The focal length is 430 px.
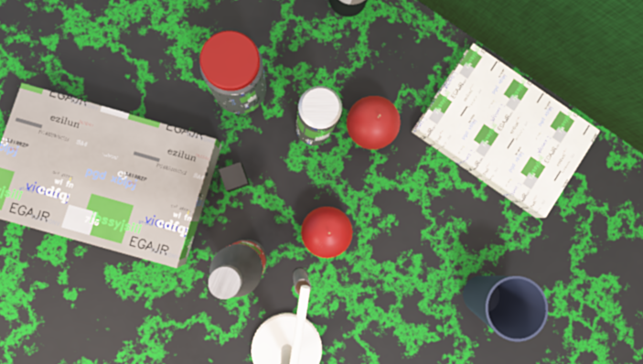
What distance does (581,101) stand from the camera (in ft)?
3.336

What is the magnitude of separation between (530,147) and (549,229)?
5.14 inches

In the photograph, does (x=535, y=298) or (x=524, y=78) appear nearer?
(x=535, y=298)

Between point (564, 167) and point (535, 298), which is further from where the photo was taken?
point (564, 167)

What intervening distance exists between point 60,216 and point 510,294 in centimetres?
63.5

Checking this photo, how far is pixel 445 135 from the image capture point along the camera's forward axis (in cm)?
65.0

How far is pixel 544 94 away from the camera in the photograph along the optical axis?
668 mm

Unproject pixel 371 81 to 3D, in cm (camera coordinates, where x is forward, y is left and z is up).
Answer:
(67.4, -7.7, 15.5)

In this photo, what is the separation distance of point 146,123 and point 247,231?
8.20 inches

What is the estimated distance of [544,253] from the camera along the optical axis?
674 millimetres

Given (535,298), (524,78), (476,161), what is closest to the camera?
(535,298)

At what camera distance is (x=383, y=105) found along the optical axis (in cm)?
60.3

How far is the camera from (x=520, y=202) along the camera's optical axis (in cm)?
65.9

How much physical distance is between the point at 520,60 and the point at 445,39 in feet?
1.378

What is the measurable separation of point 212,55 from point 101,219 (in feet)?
0.874

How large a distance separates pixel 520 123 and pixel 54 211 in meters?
0.674

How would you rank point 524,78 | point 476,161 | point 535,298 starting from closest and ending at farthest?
point 535,298
point 476,161
point 524,78

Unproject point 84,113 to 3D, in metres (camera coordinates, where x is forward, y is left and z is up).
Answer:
(0.584, 0.324, 0.093)

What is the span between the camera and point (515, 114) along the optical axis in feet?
2.169

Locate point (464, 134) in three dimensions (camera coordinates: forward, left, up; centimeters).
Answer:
(65.2, -21.1, 7.0)

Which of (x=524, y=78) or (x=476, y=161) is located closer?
(x=476, y=161)

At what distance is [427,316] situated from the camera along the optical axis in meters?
0.651

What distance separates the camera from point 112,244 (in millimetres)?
573
